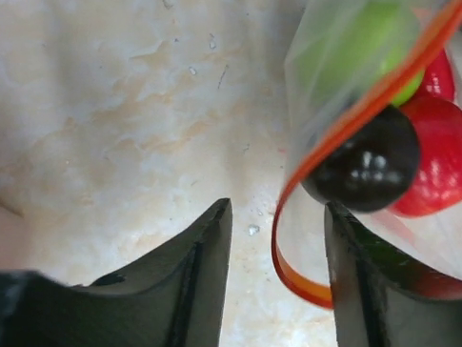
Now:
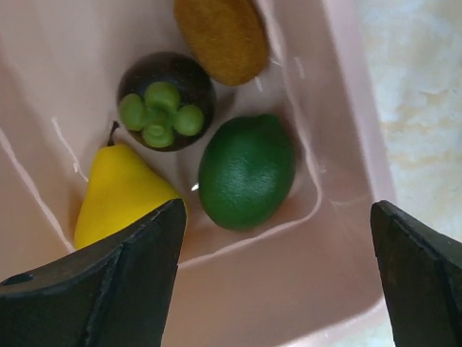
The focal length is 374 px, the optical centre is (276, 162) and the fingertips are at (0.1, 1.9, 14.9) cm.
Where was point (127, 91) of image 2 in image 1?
out of view
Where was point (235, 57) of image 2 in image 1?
out of view
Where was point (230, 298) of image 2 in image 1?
out of view
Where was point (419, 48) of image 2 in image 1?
[98, 8]
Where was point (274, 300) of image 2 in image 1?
out of view
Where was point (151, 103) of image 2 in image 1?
out of view
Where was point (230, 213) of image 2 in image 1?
out of view
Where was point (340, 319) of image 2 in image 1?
out of view
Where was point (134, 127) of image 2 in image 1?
out of view
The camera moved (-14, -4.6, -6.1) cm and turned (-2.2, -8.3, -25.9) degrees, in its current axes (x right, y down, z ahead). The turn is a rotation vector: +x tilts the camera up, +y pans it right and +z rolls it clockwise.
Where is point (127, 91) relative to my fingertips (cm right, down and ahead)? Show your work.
Same point in image 1: out of view, so can't triangulate
Estimated depth ≈ 22.6 cm
Right of the camera = (x − centre x) × depth / focal length = (127 − 276) × 22.6 / 374 = -9.0 cm
Down from the camera = (y − centre y) × depth / focal length = (91 − 162) × 22.6 / 374 = -4.3 cm
From the fingertips = (right, down, depth) − fingertips = (-9.0, -4.3, 22.6) − (0.1, 1.9, 14.9) = (-9.1, -6.2, 7.7) cm
Between the fingers? no
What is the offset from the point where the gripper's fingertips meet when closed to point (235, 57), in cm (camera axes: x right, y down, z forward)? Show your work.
Same point in image 1: out of view, so can't triangulate
Estimated depth ≈ 22.7 cm
Right of the camera = (x − centre x) × depth / focal length = (235 − 276) × 22.7 / 374 = -2.5 cm
Down from the camera = (y − centre y) × depth / focal length = (57 − 162) × 22.7 / 374 = -6.4 cm
From the fingertips = (right, down, depth) − fingertips = (-2.5, -6.4, 22.7) − (0.1, 1.9, 14.9) = (-2.6, -8.3, 7.8) cm
Between the fingers? no
